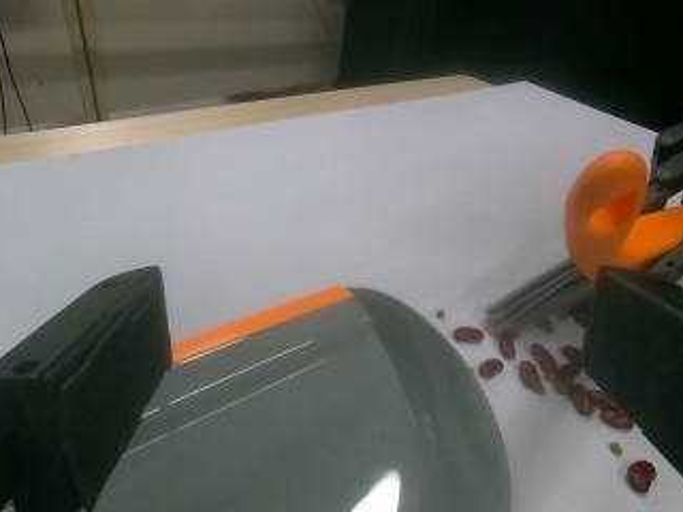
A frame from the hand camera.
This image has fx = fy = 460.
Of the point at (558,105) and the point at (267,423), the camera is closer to the point at (267,423).
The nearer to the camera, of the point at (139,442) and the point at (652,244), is the point at (139,442).
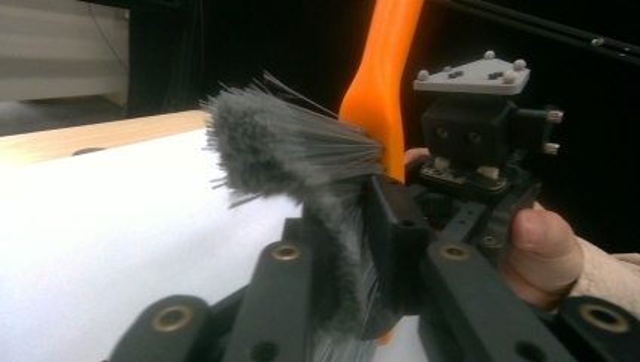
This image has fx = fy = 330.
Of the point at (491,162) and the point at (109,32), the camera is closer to the point at (491,162).
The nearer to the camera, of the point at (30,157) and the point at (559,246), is the point at (559,246).
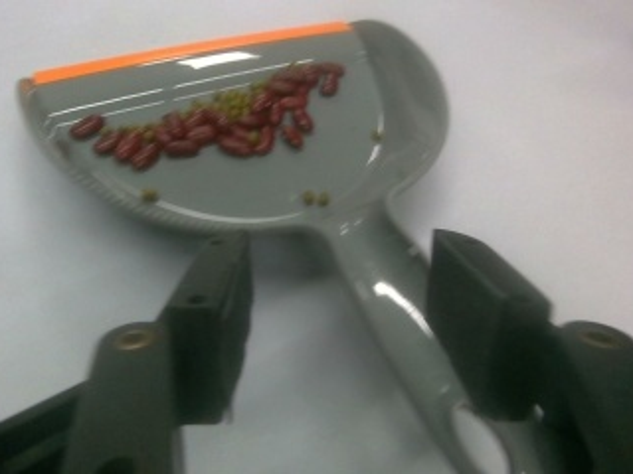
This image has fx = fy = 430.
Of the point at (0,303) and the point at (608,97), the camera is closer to the point at (0,303).
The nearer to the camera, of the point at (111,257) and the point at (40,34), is the point at (111,257).
